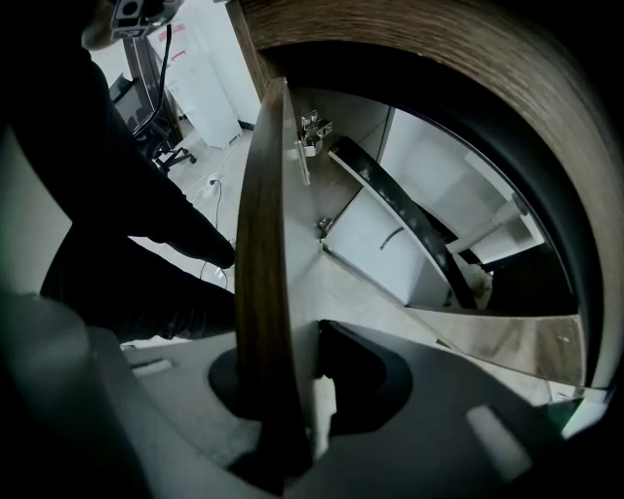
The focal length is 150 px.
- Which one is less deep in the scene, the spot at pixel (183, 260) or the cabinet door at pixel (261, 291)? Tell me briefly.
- The closer one is the cabinet door at pixel (261, 291).
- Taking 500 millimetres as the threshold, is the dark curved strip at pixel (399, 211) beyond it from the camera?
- No.
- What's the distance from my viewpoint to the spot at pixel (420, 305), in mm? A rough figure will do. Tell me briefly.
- Roughly 415 millimetres from the viewpoint.
